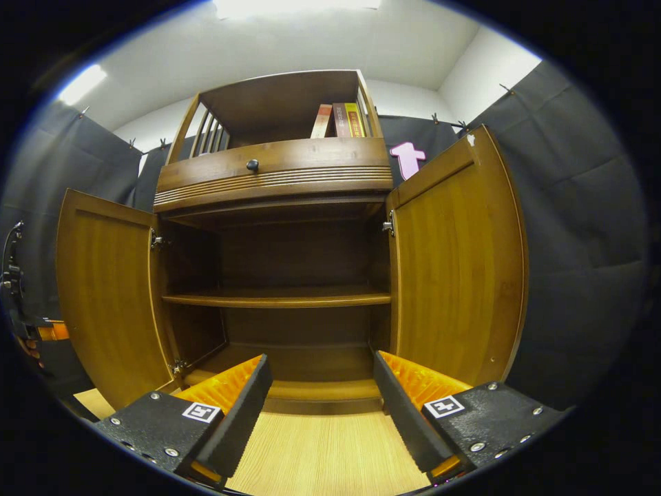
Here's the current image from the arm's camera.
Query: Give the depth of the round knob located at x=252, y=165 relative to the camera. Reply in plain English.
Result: The round knob located at x=252, y=165 is at a depth of 41.2 cm.
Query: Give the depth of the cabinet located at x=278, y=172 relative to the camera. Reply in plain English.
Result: The cabinet located at x=278, y=172 is at a depth of 42.9 cm.
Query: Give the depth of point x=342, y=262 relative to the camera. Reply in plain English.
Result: Point x=342, y=262 is at a depth of 81.6 cm.
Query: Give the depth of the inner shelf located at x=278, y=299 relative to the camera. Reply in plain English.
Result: The inner shelf located at x=278, y=299 is at a depth of 47.5 cm.
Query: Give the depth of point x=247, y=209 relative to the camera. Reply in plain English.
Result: Point x=247, y=209 is at a depth of 44.3 cm.
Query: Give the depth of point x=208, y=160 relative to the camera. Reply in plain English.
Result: Point x=208, y=160 is at a depth of 43.1 cm.
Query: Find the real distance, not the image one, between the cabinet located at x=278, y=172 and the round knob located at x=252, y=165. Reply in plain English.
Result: Between the cabinet located at x=278, y=172 and the round knob located at x=252, y=165, the distance is 5.9 cm.
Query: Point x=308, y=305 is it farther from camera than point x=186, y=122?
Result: nope
